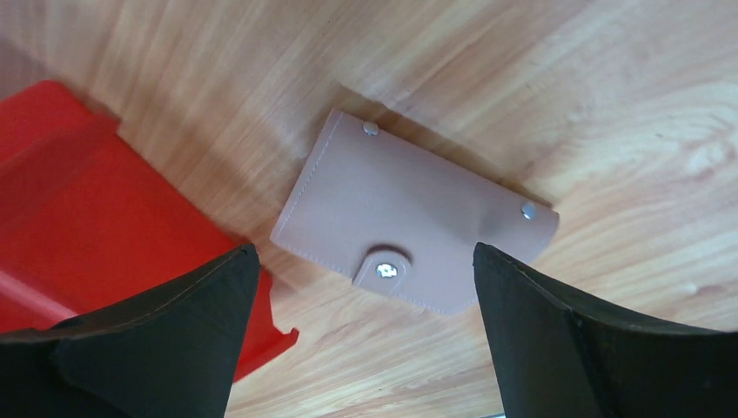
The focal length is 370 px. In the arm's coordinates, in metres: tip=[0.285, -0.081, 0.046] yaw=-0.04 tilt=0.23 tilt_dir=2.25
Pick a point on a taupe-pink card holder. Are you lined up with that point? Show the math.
Taupe-pink card holder: pixel (388, 217)
Spot straight below the gripper: (357, 226)
Gap right in the image ~ 0.014 m
Gap up in the image ~ 0.007 m
Image right, in the arm's axes = (cos(yaw), sin(yaw)) = (cos(-0.04), sin(-0.04)) = (0.999, -0.040)
Image up, in the arm's axes = (-sin(yaw), cos(yaw)) = (0.040, 0.999)
Move = gap right * image right + gap up * image up = 0.014 * (0.999, -0.040) + 0.007 * (0.040, 0.999) = (0.014, 0.006) m
Target = tip + move = (0.285, -0.081) + (0.014, 0.006) = (0.299, -0.075) m
Distance to move = sqrt(0.014**2 + 0.006**2) = 0.015 m
Lined up (within 0.02 m)? 0.015 < 0.02, so yes
